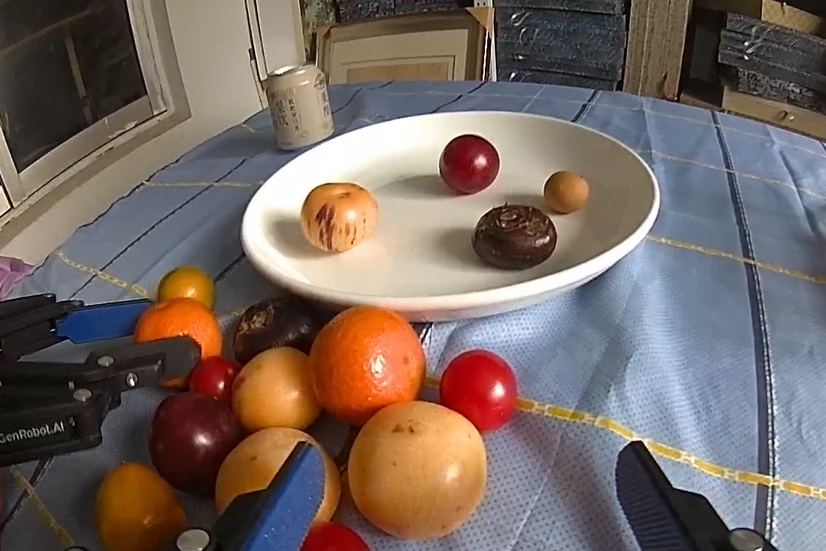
Query: Grasp planning: width of the pale round fruit @ (415, 464) in metres? Just the number.
Result: 0.043
Query: At what distance from the camera does the can appear in metres? Just the number.
Result: 0.396
Query: If you stretched a string from the white plate @ (420, 268) straight to the pale round fruit @ (415, 464), how long would it be in metres? Just the number.
Result: 0.141
Query: I'd like the distance from the camera to the white plate. Answer in metres. Just the number.
Result: 0.249
